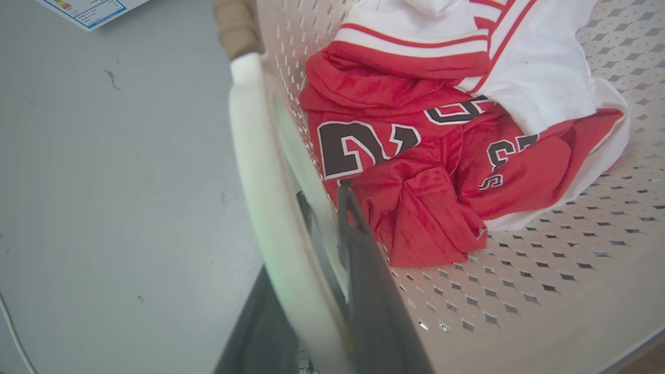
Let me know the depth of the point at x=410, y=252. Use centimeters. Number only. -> 22.5
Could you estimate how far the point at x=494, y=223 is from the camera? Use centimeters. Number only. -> 23.0
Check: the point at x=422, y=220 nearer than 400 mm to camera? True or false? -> True
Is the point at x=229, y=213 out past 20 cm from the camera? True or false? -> True
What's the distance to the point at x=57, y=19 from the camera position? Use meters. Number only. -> 0.401
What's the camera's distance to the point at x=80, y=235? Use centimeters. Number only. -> 43.7
